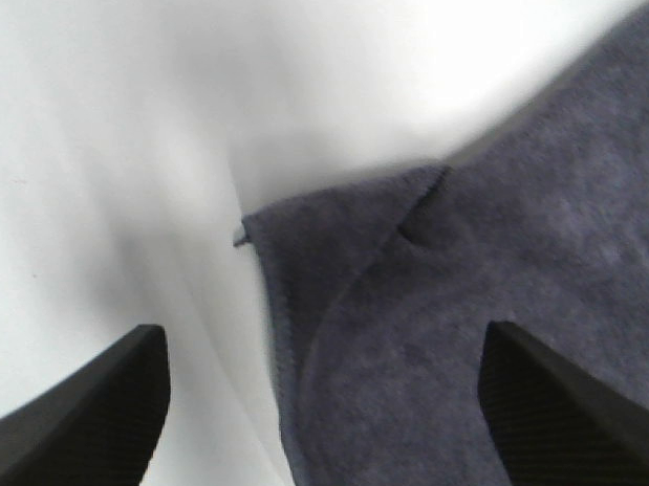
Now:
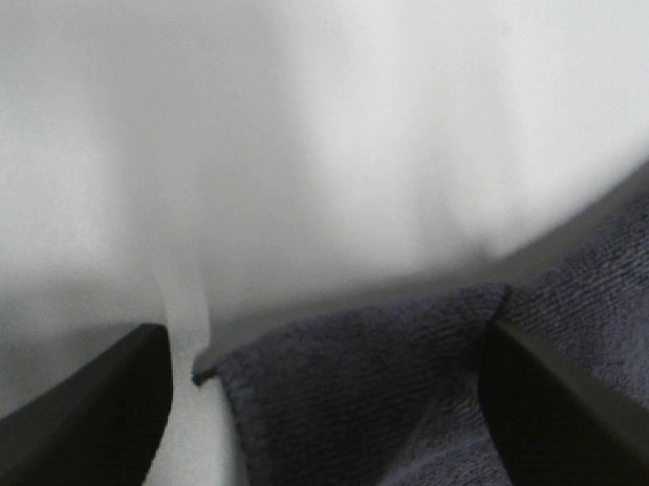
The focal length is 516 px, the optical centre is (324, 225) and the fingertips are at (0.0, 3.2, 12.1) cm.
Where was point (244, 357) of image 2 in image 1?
[261, 217]
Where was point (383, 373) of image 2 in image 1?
[353, 220]
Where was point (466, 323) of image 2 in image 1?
[410, 186]
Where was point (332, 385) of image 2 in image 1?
[319, 229]
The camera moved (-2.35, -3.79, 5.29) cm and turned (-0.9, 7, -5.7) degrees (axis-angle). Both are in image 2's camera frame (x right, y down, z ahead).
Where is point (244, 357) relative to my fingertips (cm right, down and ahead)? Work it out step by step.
Match in image 1: (261, 217)
Lens distortion: small
Without the rotation = (261, 217) rotated by (0.9, -7, 5.7) degrees = (197, 199)
Shift in y = 199 − 357 = -158 px
Pixels from centre = 199 − 225 = -26 px
Depth = (focal length × move down − pixels from centre × move ahead) / shift = (516 × (-3.79) − (-26) × 5.29) / (-158) = (-1955.64 − (-137.54)) / (-158) = -1818.1 / (-158) = 11.5 cm
Right of the camera = (x − centre x) × depth / focal length = (244 − 324) × 11.5 / 516 = -1.8 cm
Down from the camera = (y − centre y) × depth / focal length = (357 − 225) × 11.5 / 516 = 2.9 cm
From the fingertips = (right, down, depth) − fingertips = (-1.8, 2.9, 11.5) − (0.0, 3.2, 12.1) = (-1.8, -0.3, -0.6) cm
Between the fingers? yes
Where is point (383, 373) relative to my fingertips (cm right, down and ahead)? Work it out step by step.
Match in image 1: (353, 220)
Lens distortion: small
Without the rotation = (353, 220) rotated by (0.9, -7, 5.7) degrees = (291, 212)
Shift in y = 212 − 373 = -161 px
Pixels from centre = 212 − 225 = -13 px
Depth = (focal length × move down − pixels from centre × move ahead) / shift = (516 × (-3.79) − (-13) × 5.29) / (-161) = (-1955.64 − (-68.77)) / (-161) = -1886.87 / (-161) = 11.7 cm
Right of the camera = (x − centre x) × depth / focal length = (383 − 324) × 11.7 / 516 = 1.3 cm
Down from the camera = (y − centre y) × depth / focal length = (373 − 225) × 11.7 / 516 = 3.4 cm
From the fingertips = (right, down, depth) − fingertips = (1.3, 3.4, 11.7) − (0.0, 3.2, 12.1) = (1.3, 0.2, -0.4) cm
Between the fingers? yes
